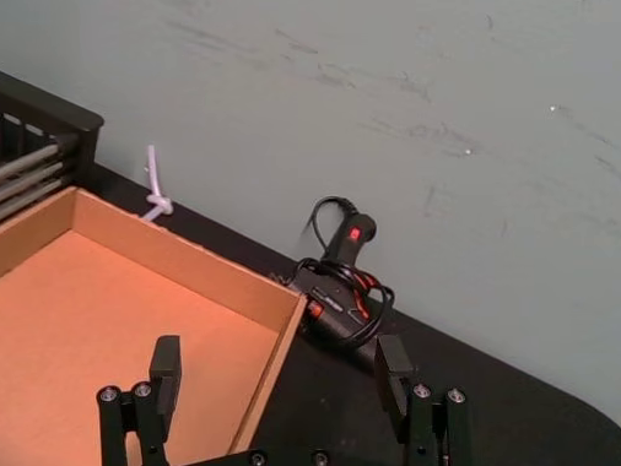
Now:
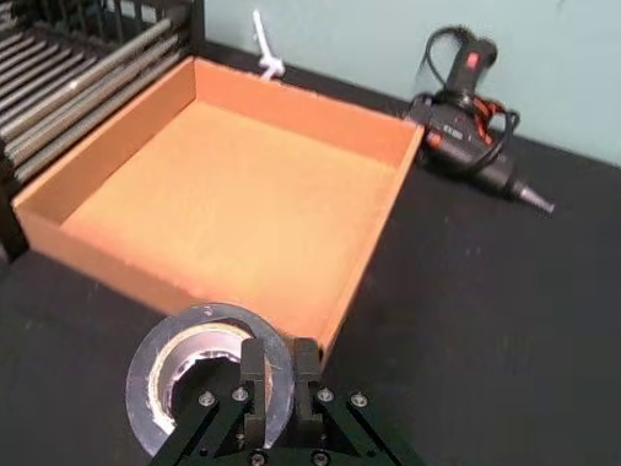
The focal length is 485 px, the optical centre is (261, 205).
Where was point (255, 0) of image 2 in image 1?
[151, 139]
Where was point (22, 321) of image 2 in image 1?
out of view
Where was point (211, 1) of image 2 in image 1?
[106, 129]
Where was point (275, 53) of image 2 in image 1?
[165, 193]
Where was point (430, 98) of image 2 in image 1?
[314, 265]
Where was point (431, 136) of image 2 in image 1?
[313, 305]
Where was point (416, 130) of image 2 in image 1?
[300, 300]
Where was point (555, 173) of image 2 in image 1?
[423, 352]
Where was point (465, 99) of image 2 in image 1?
[346, 272]
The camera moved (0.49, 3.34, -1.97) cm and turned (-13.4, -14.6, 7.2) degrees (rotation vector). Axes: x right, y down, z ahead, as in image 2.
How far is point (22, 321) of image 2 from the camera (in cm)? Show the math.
Same point in image 1: out of view, so can't triangulate
Depth ≈ 27.0 cm
